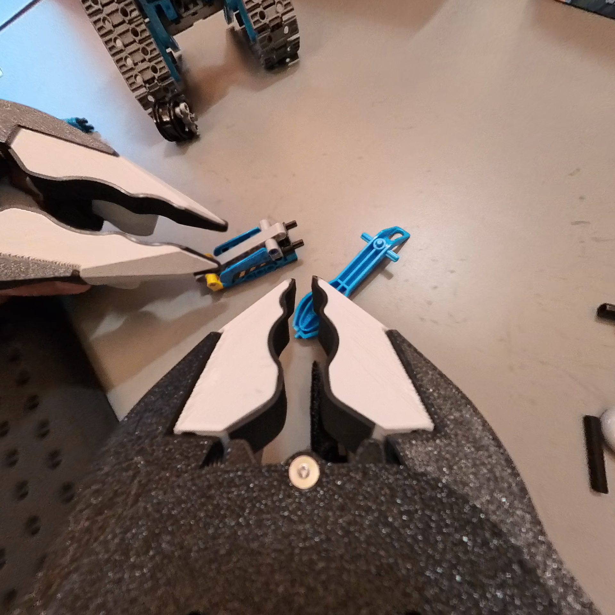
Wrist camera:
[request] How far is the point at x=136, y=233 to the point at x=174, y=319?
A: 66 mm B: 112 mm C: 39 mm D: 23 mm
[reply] A
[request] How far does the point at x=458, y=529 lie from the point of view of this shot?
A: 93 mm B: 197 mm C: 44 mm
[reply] C
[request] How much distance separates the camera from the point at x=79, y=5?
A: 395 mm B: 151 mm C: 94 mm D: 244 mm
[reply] A
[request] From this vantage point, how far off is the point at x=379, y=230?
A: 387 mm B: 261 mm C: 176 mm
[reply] C
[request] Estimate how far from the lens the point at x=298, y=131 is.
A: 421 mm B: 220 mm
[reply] B
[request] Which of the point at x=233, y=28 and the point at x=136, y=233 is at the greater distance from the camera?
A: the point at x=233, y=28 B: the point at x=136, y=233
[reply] A
